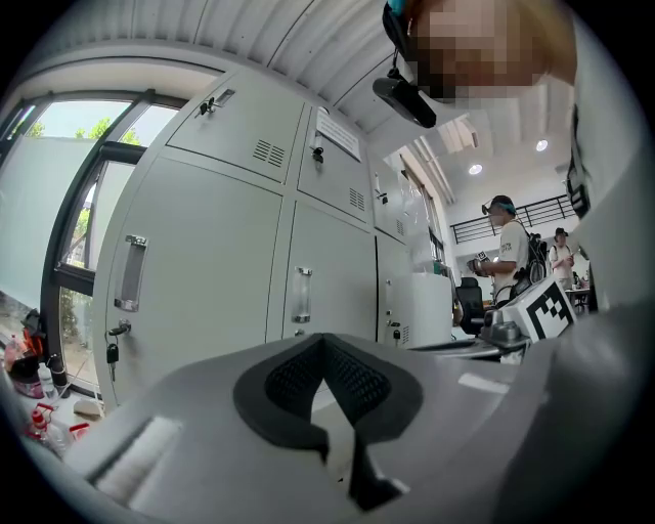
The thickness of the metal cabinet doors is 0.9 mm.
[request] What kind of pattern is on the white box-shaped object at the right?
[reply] It has a blocky black-and-white pattern, like a square visual marker.
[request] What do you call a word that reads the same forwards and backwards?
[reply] A palindrome
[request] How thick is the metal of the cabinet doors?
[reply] The metal of the cabinet doors is 0.9 mm thick.
[request] how much further back is the pale panel at <431, 306> compared to the locker doors at <215, 256>
In cm, please.
[reply] 43.7
[request] Tell me the distance between the locker doors at <215, 256> and point <199, 205>. In cm, please.
[reply] 9.2
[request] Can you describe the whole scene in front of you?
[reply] A row of pale grey metal cabinets with handles and keys in their locks fills the middle of the view, behind a grey and black gripper part in the foreground. On the left are dark-framed windows with bottles and other small items below them. On the right, a person with a blurred face is close to the camera, and two people in caps stand farther back.
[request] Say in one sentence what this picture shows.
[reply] It is a fisheye view of a bright indoor room with pale metal cabinets, windows on the left, and a few people on the right.
